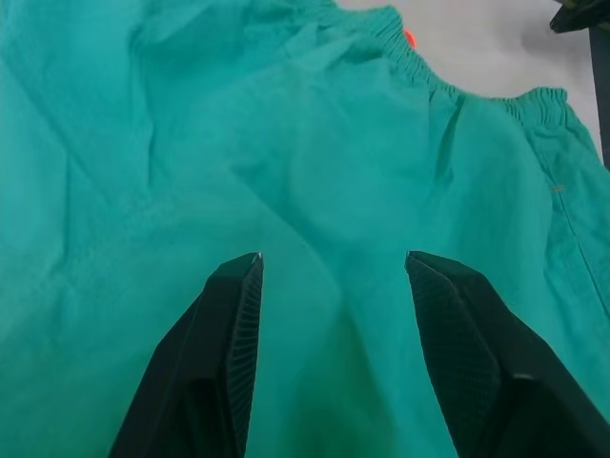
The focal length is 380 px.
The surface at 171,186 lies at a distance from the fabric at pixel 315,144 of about 0.061 meters.
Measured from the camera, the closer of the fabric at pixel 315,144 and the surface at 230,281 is the surface at 230,281.
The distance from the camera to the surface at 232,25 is 0.190 meters.
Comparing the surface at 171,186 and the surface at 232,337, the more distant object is the surface at 171,186.
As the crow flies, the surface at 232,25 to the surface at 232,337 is 0.178 meters.
